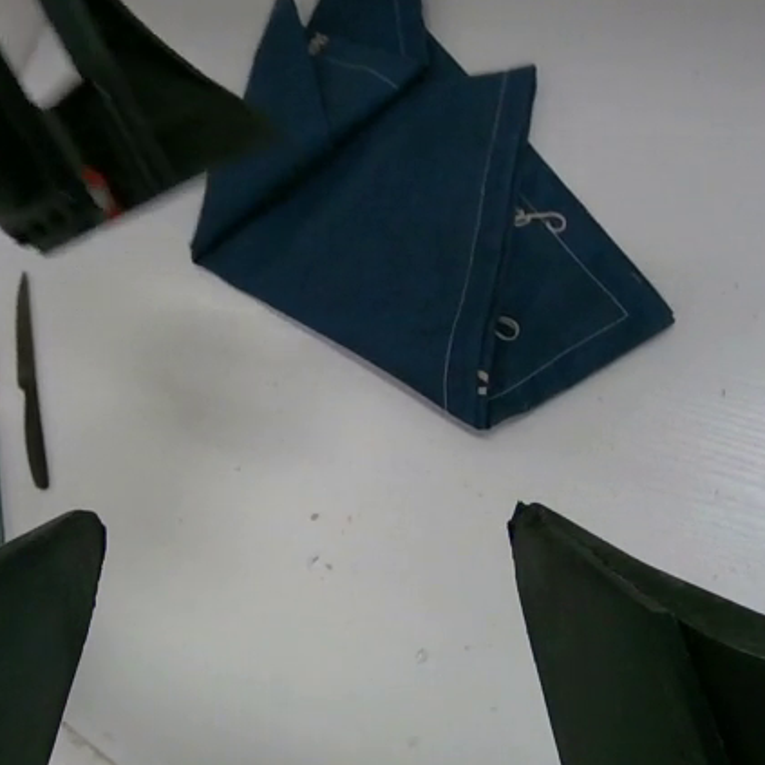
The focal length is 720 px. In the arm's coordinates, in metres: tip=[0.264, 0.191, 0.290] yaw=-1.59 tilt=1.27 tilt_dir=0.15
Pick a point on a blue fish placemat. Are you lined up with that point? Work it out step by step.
Blue fish placemat: at (406, 225)
Going straight down, the gripper lands at: (559, 621)
Offset right in the image ~ -0.066 m
Offset up in the image ~ 0.256 m
Image right, in the arm's axes = (cos(yaw), sin(yaw)) = (cos(-1.59), sin(-1.59)) = (-0.019, -1.000)
Image up, in the arm's axes = (-sin(yaw), cos(yaw)) = (1.000, -0.019)
Move = offset right * image right + offset up * image up = -0.066 * (-0.019, -1.000) + 0.256 * (1.000, -0.019) = (0.257, 0.061) m
New position = tip + move = (0.264, 0.191) + (0.257, 0.061) = (0.521, 0.252) m
Distance to move = sqrt(0.257**2 + 0.061**2) = 0.264 m
Lined up (within 0.02 m)? 0.264 >= 0.02, so no
